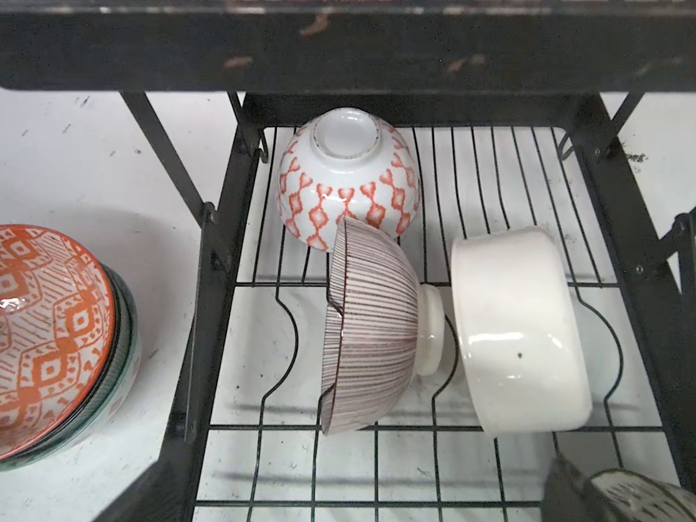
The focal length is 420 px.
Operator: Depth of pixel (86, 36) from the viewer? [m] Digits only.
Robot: 0.083
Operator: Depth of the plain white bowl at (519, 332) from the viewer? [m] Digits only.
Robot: 0.195
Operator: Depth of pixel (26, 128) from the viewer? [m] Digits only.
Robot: 0.420
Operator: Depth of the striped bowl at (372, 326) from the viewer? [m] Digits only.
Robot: 0.195
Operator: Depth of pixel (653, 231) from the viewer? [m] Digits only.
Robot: 0.260
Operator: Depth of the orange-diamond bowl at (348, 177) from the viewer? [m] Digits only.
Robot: 0.283
